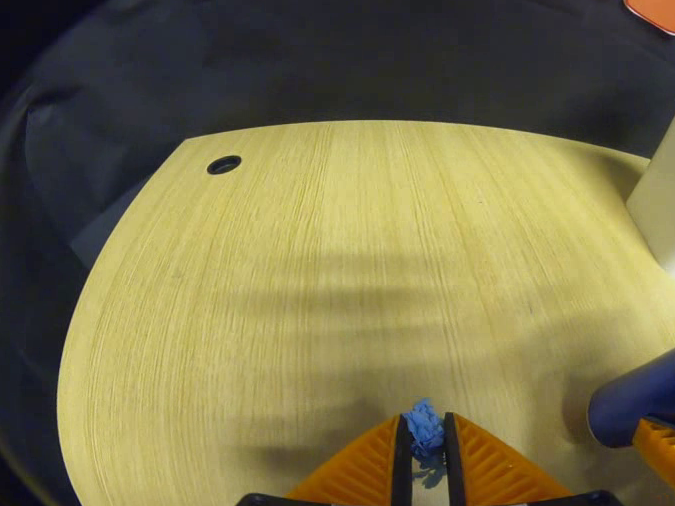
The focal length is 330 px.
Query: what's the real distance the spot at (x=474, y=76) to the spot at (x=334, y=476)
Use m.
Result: ~0.505m
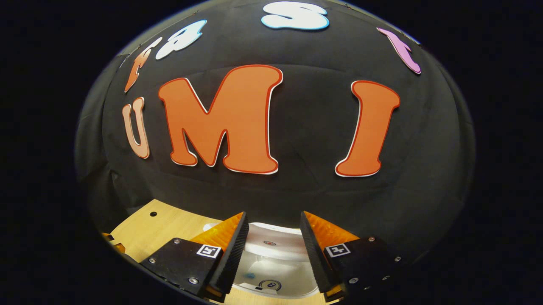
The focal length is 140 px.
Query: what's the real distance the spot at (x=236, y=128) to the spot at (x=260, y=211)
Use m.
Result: ~0.340m
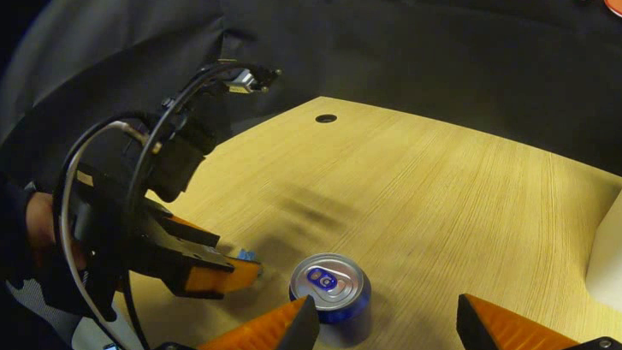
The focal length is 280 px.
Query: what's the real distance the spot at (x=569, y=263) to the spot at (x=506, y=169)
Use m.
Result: ~0.246m
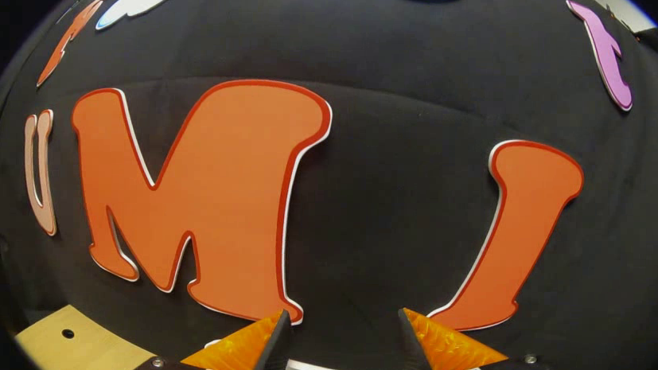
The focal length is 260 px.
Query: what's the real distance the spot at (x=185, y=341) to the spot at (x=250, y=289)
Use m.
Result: ~0.242m
